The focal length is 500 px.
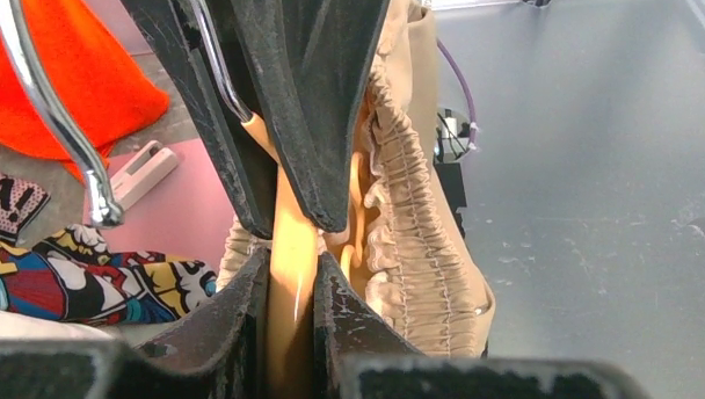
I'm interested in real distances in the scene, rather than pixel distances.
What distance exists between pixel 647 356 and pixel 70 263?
546 mm

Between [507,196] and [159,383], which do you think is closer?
[159,383]

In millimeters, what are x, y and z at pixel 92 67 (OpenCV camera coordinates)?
(-334, -169, 617)

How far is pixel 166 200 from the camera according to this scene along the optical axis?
25.27 inches

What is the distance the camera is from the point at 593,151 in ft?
2.097

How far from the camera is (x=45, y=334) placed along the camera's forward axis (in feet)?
1.076

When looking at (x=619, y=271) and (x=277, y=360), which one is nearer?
(x=277, y=360)

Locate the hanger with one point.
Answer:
(292, 316)

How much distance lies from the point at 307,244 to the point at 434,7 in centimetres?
77.3

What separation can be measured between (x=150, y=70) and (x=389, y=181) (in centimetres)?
72.4

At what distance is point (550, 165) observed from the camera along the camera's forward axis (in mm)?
631

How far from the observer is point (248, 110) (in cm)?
11.3

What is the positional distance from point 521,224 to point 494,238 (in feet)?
0.121

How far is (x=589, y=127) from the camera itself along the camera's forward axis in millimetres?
661

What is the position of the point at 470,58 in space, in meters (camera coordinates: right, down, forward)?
(0.170, -0.205, 0.743)

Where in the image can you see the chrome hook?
(33, 72)

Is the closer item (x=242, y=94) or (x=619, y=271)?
(x=242, y=94)

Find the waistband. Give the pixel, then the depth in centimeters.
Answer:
(414, 234), 19.7 centimeters

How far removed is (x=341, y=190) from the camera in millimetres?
118

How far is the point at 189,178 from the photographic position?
2.165ft
